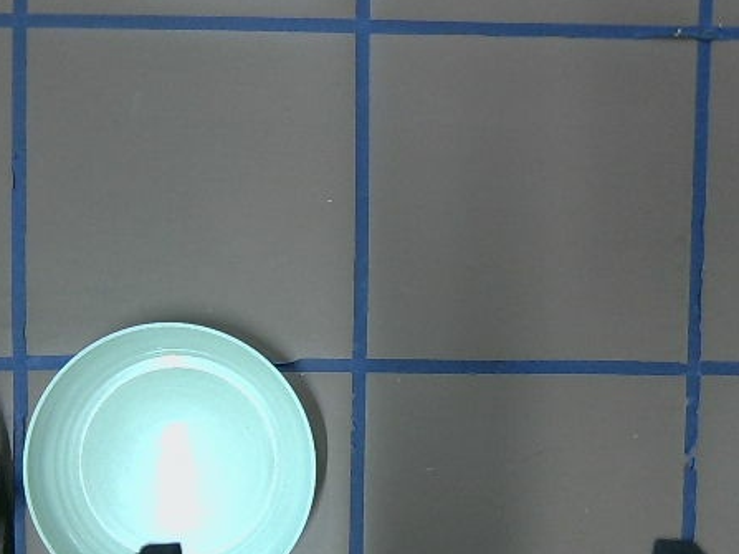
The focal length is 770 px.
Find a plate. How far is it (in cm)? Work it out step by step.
Pixel: (169, 435)
Opposite edges: (25, 442), (312, 485)
Size in the image = √((312 − 25)² + (485 − 442)²) = 290 px
Physical size ≈ 19.4 cm
Depth = focal length × physical size ÷ size in the image = 770 × 19.4 ÷ 290 = 51.5 cm
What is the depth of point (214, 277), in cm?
53.6
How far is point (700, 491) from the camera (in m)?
0.550
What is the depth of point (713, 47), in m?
0.534
